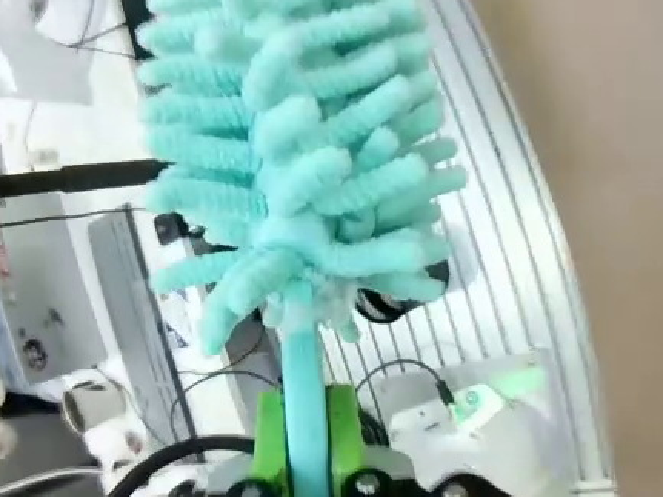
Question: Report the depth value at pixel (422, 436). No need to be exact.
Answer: 543 mm

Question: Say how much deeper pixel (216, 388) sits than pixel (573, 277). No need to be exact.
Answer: 343 mm

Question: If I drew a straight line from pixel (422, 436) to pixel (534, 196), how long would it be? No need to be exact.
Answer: 260 mm

